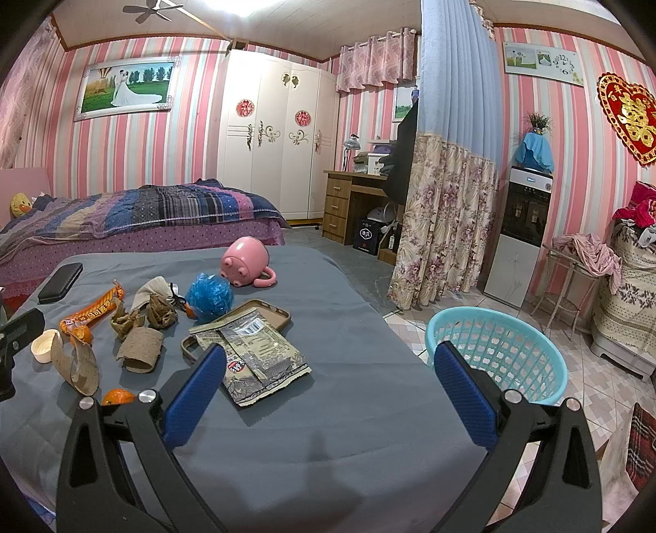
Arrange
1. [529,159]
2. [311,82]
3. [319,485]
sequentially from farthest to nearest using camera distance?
[311,82], [529,159], [319,485]

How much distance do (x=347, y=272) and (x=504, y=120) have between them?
6.373 feet

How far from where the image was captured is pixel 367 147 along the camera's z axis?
8.425 ft

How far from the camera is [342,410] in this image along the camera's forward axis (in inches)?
8.45

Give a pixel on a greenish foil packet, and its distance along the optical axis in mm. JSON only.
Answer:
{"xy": [258, 355], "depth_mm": 254}

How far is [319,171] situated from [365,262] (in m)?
1.616

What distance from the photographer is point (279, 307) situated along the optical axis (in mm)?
372

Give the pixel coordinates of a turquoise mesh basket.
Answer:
(498, 349)

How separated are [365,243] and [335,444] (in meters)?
2.299

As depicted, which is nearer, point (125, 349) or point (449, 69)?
point (125, 349)

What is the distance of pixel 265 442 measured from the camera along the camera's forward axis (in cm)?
17.2

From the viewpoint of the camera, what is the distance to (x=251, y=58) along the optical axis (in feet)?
6.549

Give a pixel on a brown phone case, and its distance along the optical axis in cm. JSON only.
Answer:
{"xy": [279, 316], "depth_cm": 35.0}

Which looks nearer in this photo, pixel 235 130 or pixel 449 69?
pixel 449 69

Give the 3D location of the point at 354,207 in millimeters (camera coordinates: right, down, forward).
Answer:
(257, -613, 2460)

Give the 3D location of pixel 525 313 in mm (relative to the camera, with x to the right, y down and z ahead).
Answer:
(1472, 328, 1454)

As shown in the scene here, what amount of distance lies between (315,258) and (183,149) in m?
2.957

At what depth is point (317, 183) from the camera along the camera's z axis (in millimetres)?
3157

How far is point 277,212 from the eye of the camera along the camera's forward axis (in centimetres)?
140.3

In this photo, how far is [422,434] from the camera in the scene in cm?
18.7
